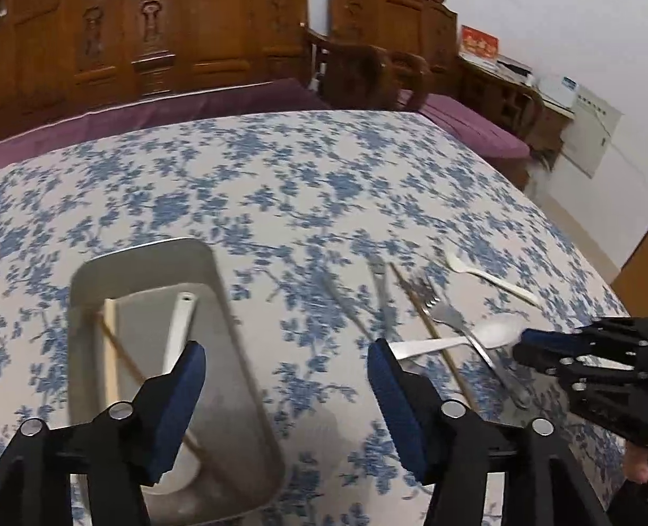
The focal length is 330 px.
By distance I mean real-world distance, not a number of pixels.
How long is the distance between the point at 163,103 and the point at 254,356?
0.993 m

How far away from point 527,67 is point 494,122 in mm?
718

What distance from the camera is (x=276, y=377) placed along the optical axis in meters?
0.237

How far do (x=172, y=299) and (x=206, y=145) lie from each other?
1.014ft

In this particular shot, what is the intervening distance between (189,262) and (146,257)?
38 millimetres

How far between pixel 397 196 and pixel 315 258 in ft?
0.584

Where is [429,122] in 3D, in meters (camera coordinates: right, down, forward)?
(0.259, -0.334, 0.706)

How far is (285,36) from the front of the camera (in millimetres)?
1030

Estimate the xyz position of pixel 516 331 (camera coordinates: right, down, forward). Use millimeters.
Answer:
(208, 71, 300)

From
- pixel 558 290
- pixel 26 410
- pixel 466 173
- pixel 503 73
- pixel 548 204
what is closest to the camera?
pixel 26 410

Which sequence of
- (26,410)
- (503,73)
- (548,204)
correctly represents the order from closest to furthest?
(26,410), (503,73), (548,204)

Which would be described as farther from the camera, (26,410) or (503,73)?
(503,73)

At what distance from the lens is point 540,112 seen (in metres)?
1.004

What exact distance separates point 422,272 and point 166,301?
0.257 meters

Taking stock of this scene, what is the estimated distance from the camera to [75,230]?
12.02 inches

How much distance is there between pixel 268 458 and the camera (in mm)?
192

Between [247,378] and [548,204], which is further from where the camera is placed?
[548,204]

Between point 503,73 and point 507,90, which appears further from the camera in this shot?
point 503,73

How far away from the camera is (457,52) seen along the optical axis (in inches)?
51.64

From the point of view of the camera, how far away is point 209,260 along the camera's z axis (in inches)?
10.00

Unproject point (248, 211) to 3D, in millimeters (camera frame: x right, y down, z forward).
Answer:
(-87, -61, 370)

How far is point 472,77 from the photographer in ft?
4.191

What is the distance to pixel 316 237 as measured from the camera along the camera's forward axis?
35.6 cm
